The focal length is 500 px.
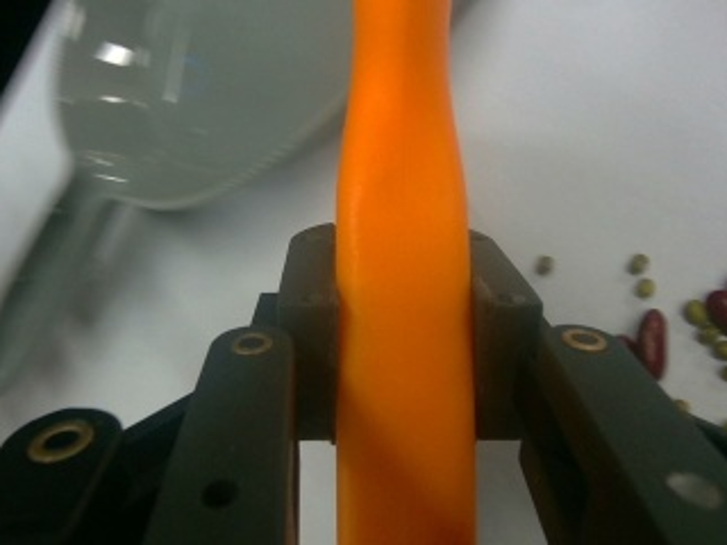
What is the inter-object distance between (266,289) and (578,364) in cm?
13.2

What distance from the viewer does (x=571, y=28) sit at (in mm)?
143

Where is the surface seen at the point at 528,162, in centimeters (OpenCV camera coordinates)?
(4.8, -3.2, 14.4)

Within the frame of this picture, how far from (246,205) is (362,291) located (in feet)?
0.448

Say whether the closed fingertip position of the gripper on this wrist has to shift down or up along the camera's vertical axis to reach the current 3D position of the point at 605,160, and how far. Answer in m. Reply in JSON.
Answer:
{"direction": "up", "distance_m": 0.037}

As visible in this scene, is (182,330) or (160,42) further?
(160,42)

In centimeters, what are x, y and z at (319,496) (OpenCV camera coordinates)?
(-1.4, 7.3, 16.0)

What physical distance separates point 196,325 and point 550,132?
145 millimetres

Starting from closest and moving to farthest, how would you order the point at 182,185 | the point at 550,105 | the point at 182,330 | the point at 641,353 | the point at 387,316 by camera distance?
the point at 387,316, the point at 641,353, the point at 550,105, the point at 182,185, the point at 182,330

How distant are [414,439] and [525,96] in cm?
11.7

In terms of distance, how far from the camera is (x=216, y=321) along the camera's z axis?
191mm

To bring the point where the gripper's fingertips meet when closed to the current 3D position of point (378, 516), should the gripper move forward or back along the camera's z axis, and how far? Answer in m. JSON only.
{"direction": "back", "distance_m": 0.047}

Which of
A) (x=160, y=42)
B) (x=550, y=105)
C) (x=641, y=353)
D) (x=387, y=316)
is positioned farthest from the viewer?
(x=160, y=42)

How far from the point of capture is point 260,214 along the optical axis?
18.8 centimetres

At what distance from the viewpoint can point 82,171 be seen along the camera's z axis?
187mm

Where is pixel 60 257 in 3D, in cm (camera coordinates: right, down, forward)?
(-11.9, -0.6, 18.9)

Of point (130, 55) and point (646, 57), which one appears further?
point (130, 55)

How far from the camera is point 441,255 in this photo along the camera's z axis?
6.7cm

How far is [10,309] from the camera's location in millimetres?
199

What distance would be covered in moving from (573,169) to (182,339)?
155mm

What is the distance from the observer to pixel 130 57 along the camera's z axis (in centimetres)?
21.8

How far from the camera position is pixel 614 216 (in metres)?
0.131

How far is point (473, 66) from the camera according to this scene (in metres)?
0.155

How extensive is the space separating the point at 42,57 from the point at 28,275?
15.7 cm

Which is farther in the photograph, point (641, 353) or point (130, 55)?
point (130, 55)

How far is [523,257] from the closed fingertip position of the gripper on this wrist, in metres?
0.049

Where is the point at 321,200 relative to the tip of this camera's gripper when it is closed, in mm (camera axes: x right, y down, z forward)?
(-21, -32, 63)
